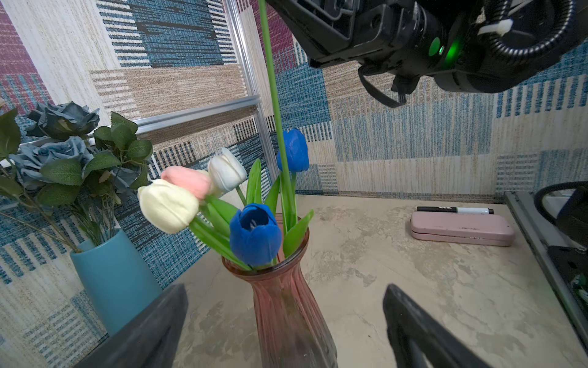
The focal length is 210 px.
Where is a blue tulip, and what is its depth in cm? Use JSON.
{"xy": [256, 233], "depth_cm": 12.0}
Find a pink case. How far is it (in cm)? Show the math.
Location: (442, 226)
Edge pixels: (461, 242), (463, 213)
Size in pixels = √((463 - 461)² + (242 - 213)²) = 29 px
Actual size ≈ 6.2 cm
Depth = focal length · actual size / size in pixels = 210 · 6.2 / 29 = 44.9 cm
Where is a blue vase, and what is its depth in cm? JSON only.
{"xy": [121, 285], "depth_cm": 34.5}
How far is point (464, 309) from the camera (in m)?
0.317
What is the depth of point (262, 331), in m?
0.240
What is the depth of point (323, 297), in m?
0.397
